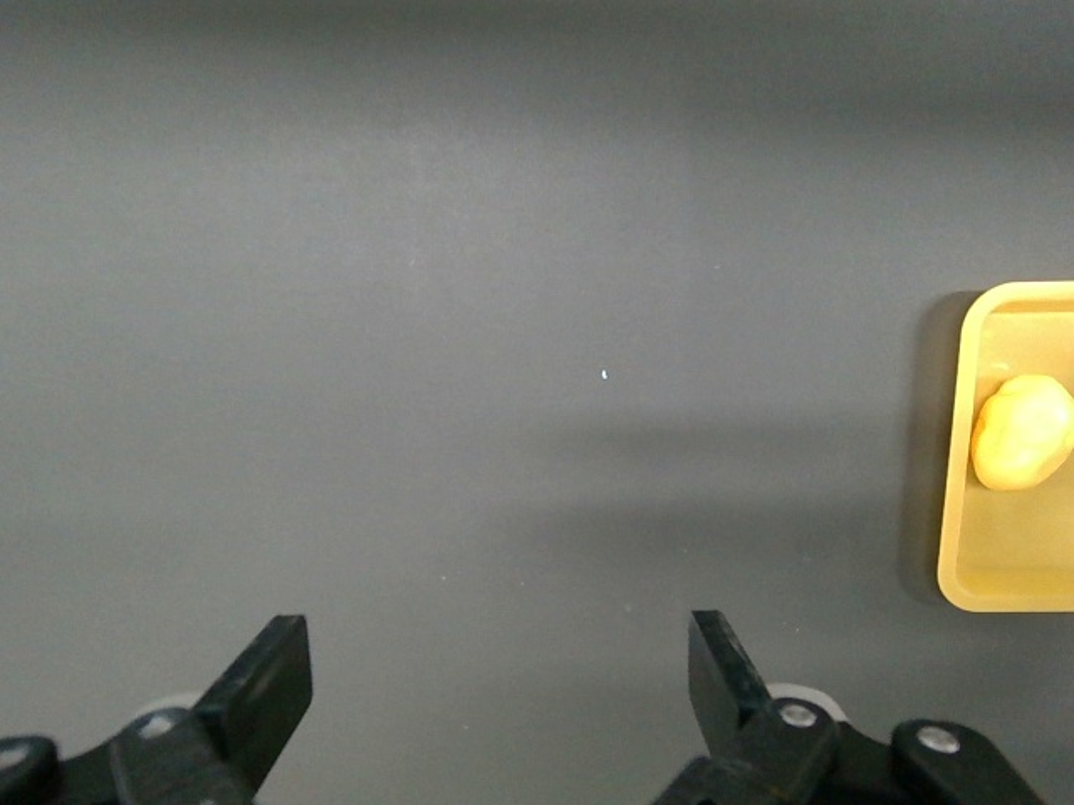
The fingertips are 15 inches off the tabletop.
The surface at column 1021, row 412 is 2 inches above the tabletop.
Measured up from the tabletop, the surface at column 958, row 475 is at 1 inch.
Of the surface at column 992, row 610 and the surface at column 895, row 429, the surface at column 992, row 610 is higher.
